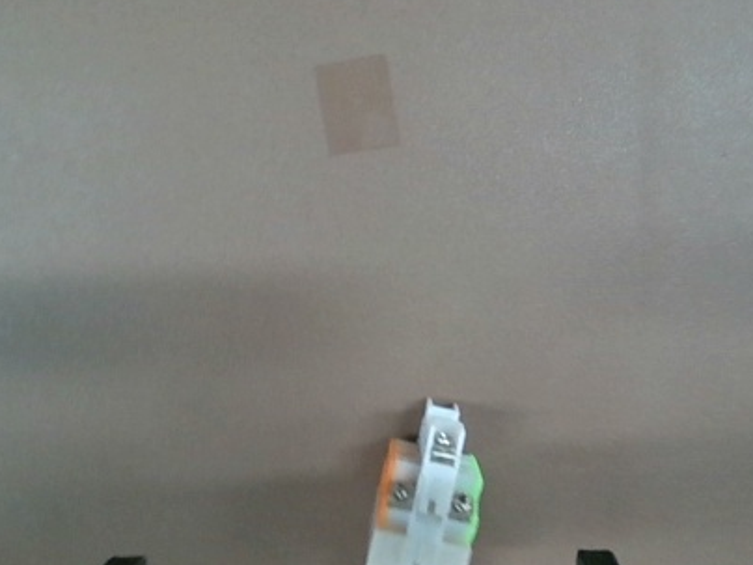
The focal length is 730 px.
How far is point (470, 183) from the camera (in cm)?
23.8
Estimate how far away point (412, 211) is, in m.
0.238
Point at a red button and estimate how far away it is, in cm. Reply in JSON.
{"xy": [424, 536], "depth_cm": 22.0}
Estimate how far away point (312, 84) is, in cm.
23.2
